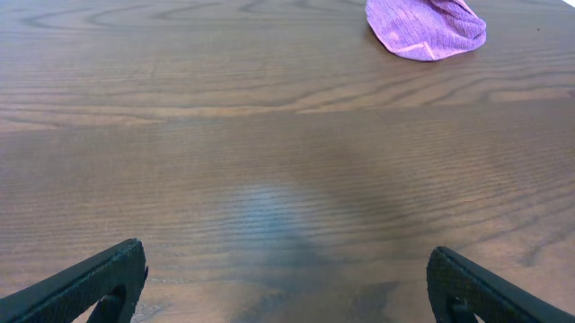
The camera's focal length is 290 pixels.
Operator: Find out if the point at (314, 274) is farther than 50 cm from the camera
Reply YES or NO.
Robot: NO
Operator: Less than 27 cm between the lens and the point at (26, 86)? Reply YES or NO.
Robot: NO
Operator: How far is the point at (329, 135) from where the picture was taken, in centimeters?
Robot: Approximately 29.4 cm.
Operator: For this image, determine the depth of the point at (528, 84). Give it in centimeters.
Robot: Roughly 34.9 cm from the viewpoint.
